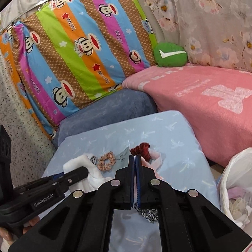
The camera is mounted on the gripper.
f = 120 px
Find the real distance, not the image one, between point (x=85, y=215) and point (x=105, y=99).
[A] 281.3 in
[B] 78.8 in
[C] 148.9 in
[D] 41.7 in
D
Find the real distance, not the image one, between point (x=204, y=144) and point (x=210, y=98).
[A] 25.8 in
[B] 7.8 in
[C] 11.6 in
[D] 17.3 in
B
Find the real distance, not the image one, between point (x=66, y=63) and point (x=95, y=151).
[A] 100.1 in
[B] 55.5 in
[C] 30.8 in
C
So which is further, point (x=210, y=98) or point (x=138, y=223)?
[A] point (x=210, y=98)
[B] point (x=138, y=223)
A
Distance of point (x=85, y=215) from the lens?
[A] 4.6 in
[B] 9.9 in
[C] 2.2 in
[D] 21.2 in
C
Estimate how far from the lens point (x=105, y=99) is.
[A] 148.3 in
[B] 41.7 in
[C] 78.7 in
B
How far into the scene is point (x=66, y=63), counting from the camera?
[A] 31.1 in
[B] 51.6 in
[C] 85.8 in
A
